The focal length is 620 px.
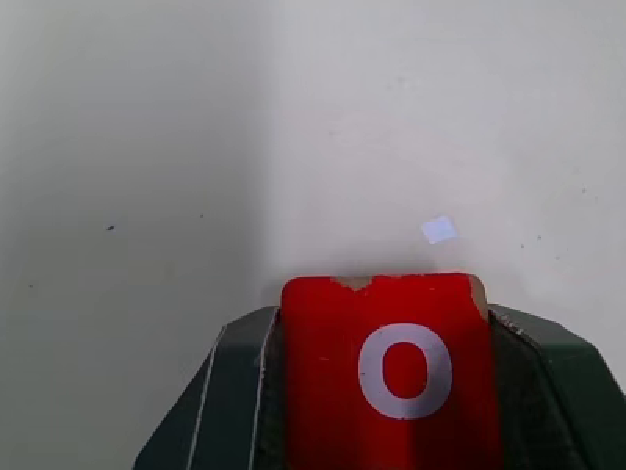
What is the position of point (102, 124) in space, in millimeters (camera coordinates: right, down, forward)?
(-46, -24, 134)

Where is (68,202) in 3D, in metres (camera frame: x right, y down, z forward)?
(-0.051, -0.007, 0.126)

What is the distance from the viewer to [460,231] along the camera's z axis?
125mm

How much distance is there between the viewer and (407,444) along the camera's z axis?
0.088 meters

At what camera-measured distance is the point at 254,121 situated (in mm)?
136

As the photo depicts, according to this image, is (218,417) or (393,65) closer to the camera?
(218,417)

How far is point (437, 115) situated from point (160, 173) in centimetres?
6.1

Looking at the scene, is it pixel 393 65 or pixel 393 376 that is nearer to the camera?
pixel 393 376

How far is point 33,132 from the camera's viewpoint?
133mm

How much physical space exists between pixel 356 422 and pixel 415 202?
5.3cm

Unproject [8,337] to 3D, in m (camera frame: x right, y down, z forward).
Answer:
(-0.058, 0.019, 0.113)

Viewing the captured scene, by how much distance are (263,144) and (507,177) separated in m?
0.051

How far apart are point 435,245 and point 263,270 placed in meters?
0.034

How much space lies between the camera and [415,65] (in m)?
0.144

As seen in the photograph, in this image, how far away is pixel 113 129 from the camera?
5.25 inches

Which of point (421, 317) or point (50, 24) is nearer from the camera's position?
point (421, 317)

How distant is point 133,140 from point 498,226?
0.078 metres

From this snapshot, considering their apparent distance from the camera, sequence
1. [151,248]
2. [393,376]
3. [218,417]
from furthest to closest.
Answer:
[151,248] > [393,376] > [218,417]

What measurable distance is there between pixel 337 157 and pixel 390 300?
0.148 ft

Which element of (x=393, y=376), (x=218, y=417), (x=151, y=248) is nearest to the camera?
(x=218, y=417)

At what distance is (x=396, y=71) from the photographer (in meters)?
0.143

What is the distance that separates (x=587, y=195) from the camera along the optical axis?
13.0cm

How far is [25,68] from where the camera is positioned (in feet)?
0.460
